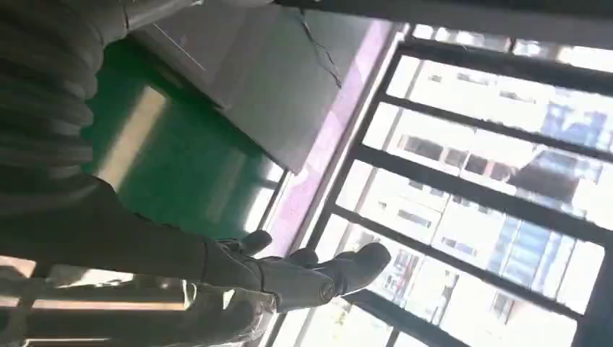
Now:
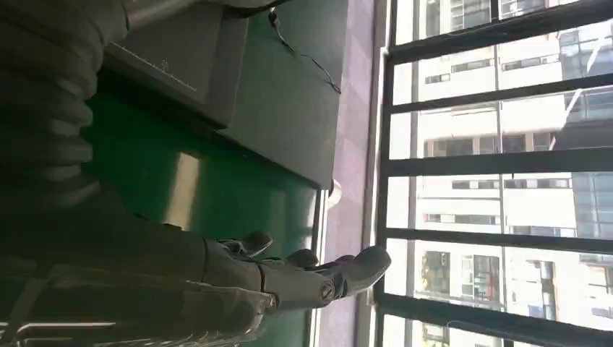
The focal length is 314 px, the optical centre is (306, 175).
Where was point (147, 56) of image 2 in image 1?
[168, 31]
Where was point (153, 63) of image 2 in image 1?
[172, 40]
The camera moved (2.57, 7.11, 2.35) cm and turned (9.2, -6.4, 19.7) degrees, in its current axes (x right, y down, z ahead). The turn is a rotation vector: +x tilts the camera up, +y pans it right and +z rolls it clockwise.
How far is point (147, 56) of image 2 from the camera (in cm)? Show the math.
Match in image 1: (168, 31)
Lens distortion: small
With the camera's turn undone = (168, 31) rotated by (-9.2, 6.4, -19.7) degrees = (185, 136)
Shift in y = 136 - 56 = 80 px
Pixels from centre = 136 - 175 = -39 px
Depth = (focal length * move down - pixels from centre * move ahead) / shift = (314 * 7.11 - (-39) * 2.35) / 80 = (2232.54 - (-91.65)) / 80 = 2324.19 / 80 = 29.1 cm
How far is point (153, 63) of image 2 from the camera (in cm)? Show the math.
Match in image 1: (172, 40)
Lens distortion: small
With the camera's turn undone = (172, 40) rotated by (-9.2, 6.4, -19.7) degrees = (190, 142)
Shift in y = 142 - 63 = 79 px
Pixels from centre = 142 - 175 = -33 px
Depth = (focal length * move down - pixels from centre * move ahead) / shift = (314 * 7.11 - (-33) * 2.35) / 79 = (2232.54 - (-77.55)) / 79 = 2310.09 / 79 = 29.2 cm
